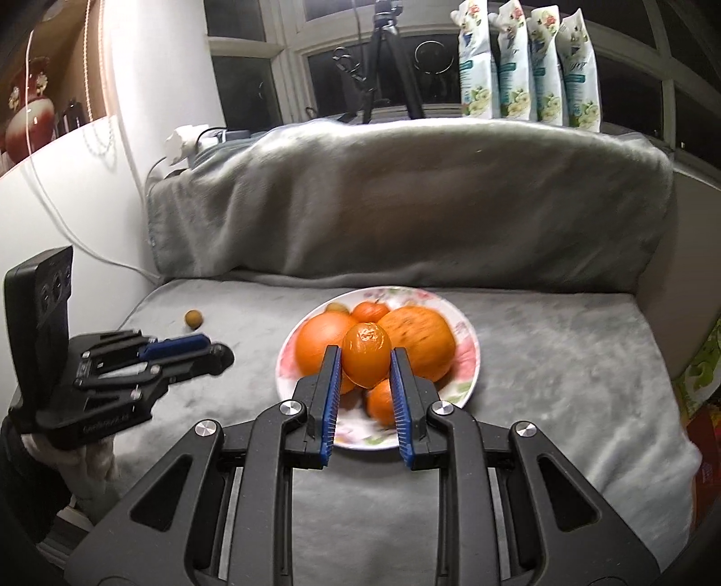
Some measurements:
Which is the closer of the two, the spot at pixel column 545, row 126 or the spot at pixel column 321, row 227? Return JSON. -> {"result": "spot at pixel column 545, row 126"}
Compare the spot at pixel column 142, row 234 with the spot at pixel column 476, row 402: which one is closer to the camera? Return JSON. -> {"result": "spot at pixel column 476, row 402"}
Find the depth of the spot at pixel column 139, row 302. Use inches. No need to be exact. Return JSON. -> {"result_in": 17}
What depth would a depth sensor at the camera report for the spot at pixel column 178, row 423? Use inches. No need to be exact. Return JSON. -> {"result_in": 9}
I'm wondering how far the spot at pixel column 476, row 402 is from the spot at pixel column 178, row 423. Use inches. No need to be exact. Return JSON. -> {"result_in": 12}
